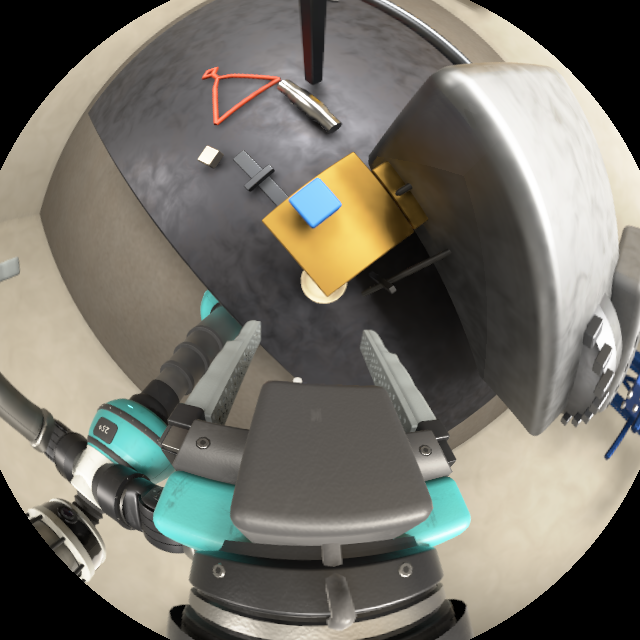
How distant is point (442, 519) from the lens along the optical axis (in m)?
0.029

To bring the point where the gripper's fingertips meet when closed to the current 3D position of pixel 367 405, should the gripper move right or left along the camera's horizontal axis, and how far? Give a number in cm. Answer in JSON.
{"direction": "right", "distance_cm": 1.7}

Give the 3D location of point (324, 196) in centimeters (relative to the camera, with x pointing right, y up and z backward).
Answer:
(0.6, 15.3, -23.3)

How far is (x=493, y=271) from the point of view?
0.217m

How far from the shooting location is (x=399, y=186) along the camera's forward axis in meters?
0.277

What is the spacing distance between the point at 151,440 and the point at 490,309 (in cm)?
65.8

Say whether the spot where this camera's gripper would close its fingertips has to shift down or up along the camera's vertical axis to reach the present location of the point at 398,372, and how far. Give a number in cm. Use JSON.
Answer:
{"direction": "down", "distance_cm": 1.8}

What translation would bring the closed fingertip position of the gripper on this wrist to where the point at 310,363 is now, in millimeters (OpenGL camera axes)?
(-20, -109, -414)

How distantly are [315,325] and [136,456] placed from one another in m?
0.506

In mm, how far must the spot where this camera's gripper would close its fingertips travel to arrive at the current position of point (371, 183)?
253

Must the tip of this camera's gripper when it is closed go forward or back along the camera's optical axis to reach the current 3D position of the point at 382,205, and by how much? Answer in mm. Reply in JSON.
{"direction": "forward", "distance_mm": 113}

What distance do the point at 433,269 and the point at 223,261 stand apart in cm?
52.9

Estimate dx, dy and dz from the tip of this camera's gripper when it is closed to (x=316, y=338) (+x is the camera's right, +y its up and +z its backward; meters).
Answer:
(-0.002, -0.036, -0.384)

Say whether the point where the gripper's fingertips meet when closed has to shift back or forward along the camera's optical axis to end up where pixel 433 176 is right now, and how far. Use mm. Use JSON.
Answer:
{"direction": "forward", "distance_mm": 32}

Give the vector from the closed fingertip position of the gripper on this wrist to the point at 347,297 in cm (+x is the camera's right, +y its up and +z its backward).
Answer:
(7.3, 6.7, -34.4)

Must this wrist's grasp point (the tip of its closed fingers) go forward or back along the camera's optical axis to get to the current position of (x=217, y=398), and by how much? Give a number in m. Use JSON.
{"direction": "back", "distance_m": 0.089}

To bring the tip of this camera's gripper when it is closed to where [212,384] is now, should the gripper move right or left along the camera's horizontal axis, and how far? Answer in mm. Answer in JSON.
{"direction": "left", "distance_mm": 42}

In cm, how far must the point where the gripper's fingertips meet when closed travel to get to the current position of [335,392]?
12.2

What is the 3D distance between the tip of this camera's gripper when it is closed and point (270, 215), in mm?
215

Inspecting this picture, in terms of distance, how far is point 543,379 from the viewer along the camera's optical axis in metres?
0.195
